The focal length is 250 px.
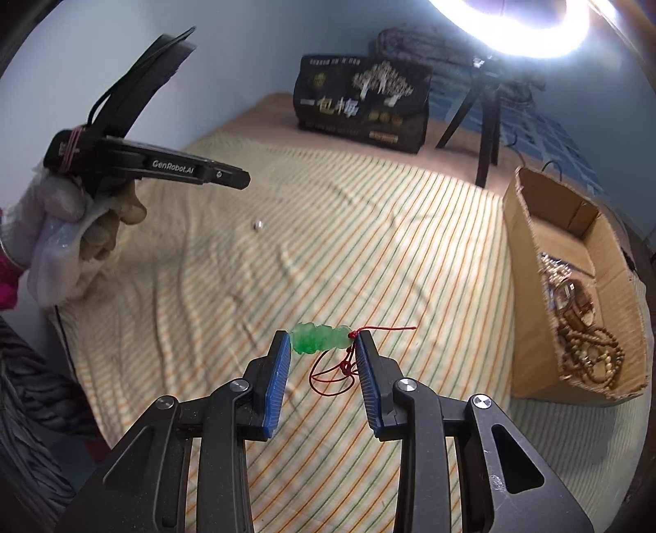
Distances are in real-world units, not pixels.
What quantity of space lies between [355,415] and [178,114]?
59.4 cm

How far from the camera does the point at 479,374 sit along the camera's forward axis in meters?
0.155

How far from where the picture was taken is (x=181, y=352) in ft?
0.618

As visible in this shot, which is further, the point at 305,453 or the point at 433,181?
the point at 433,181

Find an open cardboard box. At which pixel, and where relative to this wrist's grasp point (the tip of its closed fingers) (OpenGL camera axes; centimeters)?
(529, 262), offset (17.1, 4.5, -2.9)

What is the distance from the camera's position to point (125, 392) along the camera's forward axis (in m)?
0.162

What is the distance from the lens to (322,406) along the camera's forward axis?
157 millimetres

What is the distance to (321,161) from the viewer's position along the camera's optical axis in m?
0.337

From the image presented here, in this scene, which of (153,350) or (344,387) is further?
(153,350)

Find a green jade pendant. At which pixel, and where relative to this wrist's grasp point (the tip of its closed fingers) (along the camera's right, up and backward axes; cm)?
[317, 338], offset (-0.4, 0.2, -0.1)

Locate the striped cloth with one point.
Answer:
[328,229]

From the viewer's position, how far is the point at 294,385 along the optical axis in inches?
6.61

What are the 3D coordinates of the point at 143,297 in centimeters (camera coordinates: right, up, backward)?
(-19.5, -2.7, -22.4)

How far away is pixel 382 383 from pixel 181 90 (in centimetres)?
59.6

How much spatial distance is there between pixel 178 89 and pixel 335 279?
0.514 metres

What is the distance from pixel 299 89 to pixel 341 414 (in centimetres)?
47.9

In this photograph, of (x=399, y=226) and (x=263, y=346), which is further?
(x=399, y=226)

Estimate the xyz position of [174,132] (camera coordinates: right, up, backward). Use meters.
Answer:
(-0.316, 0.299, -0.411)

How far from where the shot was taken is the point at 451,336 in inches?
6.97

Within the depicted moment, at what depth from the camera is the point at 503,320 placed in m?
0.177
